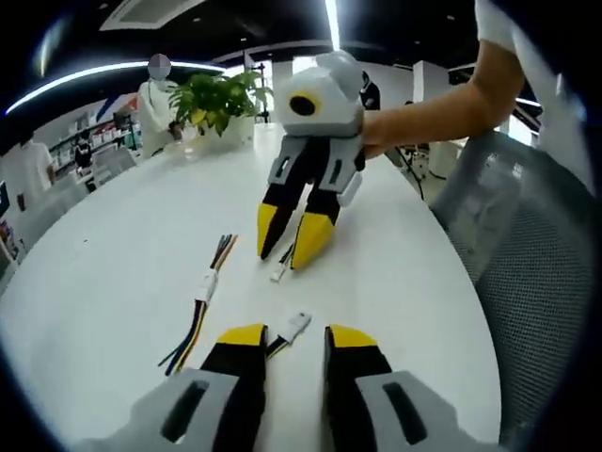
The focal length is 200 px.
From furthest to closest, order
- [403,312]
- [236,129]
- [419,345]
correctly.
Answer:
[236,129] → [403,312] → [419,345]

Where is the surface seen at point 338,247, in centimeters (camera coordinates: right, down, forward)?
(4.0, 1.3, 19.9)

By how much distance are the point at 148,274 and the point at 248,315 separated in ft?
0.42

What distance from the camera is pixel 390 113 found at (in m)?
0.20

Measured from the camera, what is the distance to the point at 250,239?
0.21m

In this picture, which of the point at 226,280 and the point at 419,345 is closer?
the point at 419,345

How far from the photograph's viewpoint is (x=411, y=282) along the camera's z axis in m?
0.15

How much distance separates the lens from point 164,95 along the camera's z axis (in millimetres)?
866

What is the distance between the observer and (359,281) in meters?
0.16

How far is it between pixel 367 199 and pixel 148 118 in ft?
4.62

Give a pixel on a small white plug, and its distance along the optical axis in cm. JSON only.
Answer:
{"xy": [279, 273], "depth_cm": 17.1}

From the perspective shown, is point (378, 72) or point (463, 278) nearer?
point (463, 278)

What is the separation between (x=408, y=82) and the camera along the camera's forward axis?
3.39m

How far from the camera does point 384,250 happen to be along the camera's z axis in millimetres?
193

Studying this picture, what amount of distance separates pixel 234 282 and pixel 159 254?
0.373ft

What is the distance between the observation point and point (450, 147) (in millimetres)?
2399

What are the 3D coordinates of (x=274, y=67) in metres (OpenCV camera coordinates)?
(-0.626, -4.212, 3.688)

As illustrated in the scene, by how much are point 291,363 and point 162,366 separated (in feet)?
0.31
